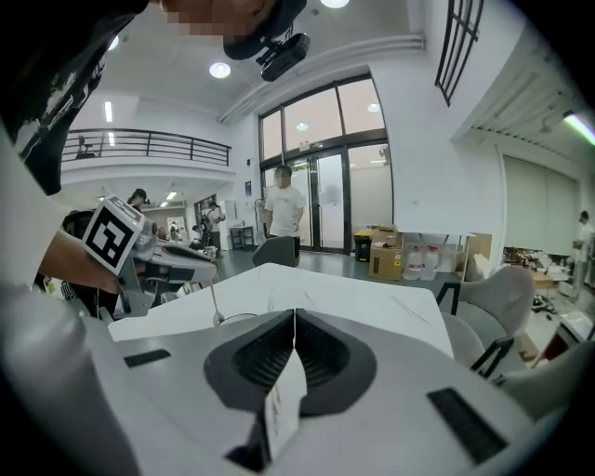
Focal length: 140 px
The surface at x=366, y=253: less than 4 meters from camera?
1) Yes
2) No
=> 1)
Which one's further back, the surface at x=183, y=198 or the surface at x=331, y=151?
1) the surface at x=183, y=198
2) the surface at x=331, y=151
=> 1)
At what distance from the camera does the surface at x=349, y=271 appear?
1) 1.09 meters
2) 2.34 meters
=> 2)
